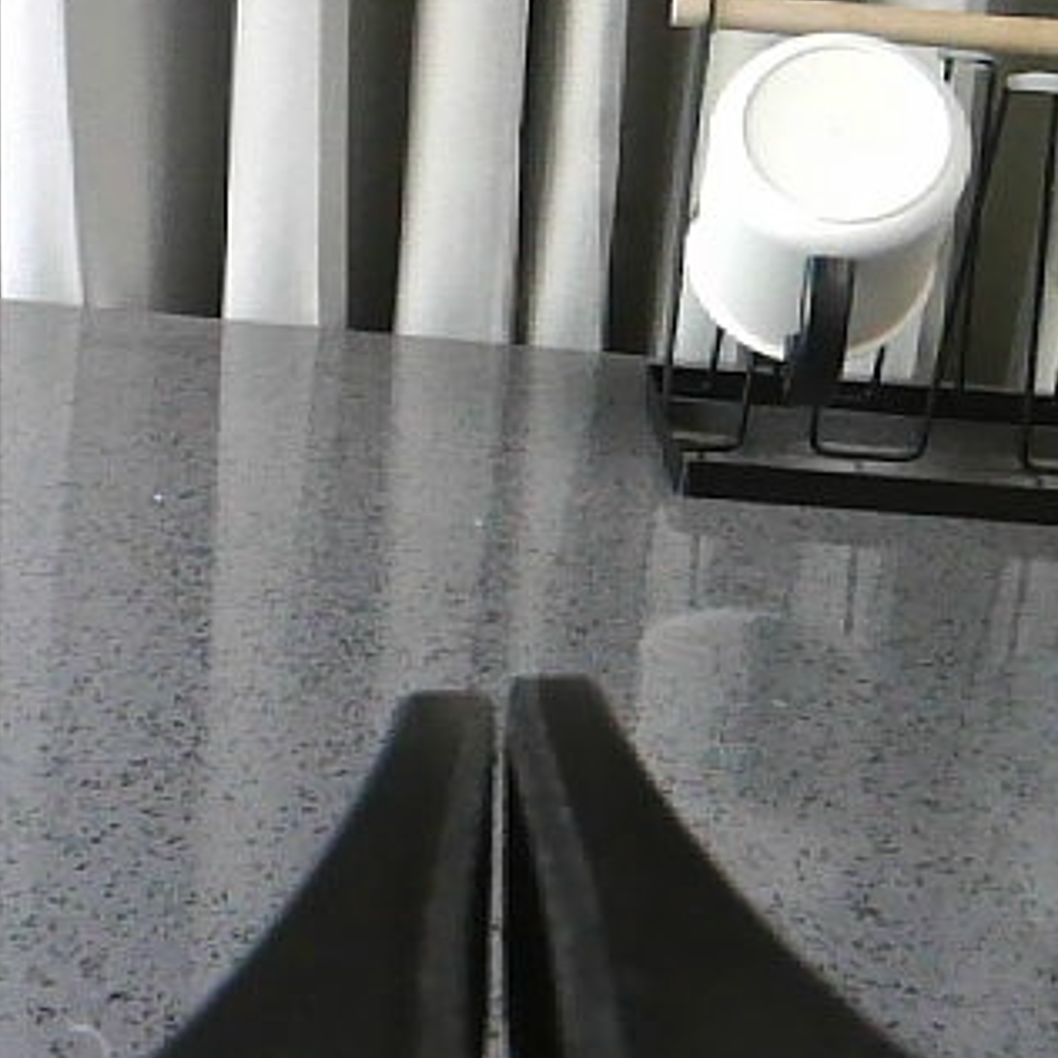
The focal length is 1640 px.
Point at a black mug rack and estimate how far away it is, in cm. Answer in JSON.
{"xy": [754, 426], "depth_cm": 65.8}
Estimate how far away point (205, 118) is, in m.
0.800
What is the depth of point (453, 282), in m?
0.788
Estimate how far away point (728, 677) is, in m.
0.464
